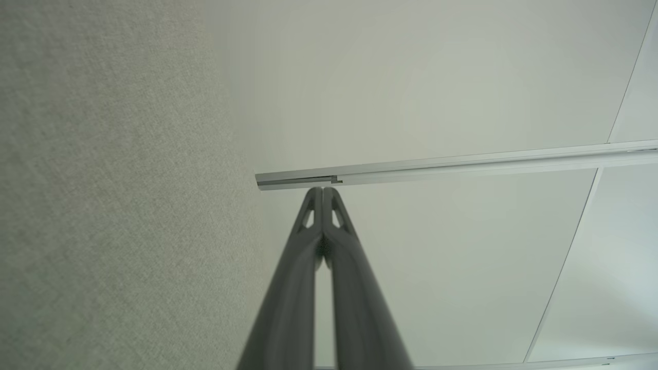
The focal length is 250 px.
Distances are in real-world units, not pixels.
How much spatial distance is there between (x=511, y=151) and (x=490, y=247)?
339 mm

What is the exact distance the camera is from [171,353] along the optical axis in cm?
19.4

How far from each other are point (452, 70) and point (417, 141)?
194 millimetres

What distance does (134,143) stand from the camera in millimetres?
182

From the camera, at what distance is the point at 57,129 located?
0.132m

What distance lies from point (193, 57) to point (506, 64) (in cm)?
68.0

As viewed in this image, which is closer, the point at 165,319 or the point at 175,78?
the point at 165,319

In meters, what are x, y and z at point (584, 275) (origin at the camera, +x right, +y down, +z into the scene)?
(0.911, 0.352, 0.844)

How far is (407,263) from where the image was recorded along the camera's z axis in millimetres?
888

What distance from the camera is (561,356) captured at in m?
1.007

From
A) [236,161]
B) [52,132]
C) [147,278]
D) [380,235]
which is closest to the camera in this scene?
[52,132]

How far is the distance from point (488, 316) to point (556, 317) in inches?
10.21

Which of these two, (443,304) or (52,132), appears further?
(443,304)

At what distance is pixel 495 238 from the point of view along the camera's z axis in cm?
81.4

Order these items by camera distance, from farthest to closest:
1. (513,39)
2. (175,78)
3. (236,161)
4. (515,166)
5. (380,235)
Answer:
(380,235) > (515,166) > (513,39) > (236,161) > (175,78)

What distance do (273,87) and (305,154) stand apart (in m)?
0.201

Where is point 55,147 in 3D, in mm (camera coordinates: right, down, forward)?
(-150, -16, 131)

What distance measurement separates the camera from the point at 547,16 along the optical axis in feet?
1.776

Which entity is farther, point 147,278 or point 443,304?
point 443,304

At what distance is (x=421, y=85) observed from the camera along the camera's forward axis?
2.072 feet

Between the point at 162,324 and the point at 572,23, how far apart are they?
906 millimetres

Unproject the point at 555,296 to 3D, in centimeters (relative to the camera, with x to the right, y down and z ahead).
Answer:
(85.1, 44.8, 90.0)

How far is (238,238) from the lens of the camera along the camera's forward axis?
32.5 cm
